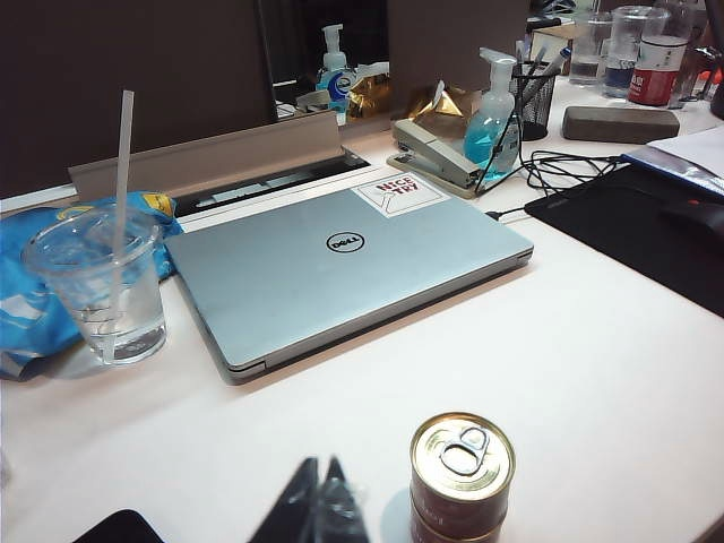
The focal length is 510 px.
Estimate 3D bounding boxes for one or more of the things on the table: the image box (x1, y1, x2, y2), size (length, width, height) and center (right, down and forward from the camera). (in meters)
small tin can: [411, 412, 515, 540], [0.053, 0.052, 0.071], [0.053, 0.126, 0.289] m

